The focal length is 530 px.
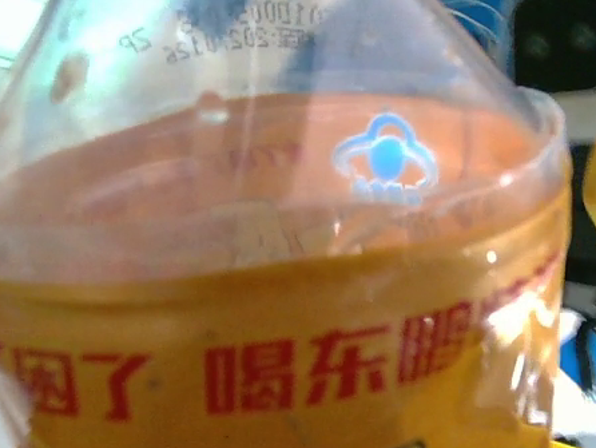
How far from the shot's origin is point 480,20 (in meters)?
0.668

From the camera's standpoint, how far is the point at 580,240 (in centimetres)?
18.6

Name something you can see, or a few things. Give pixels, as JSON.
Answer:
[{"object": "upright orange-labelled bottle", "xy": [271, 376]}]

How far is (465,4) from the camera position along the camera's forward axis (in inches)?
26.53

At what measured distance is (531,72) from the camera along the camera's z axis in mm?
211

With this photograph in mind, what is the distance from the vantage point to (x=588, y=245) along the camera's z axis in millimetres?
182

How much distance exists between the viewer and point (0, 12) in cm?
54.5

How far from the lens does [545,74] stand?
0.679ft

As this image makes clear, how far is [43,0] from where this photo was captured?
1.856 feet

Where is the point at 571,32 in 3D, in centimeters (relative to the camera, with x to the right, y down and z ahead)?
(10.1, -7.1, 19.7)
